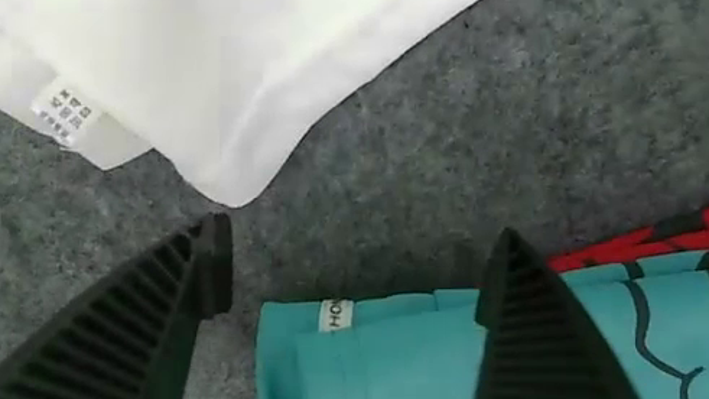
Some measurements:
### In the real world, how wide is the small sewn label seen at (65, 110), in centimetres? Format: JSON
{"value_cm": 1.6}

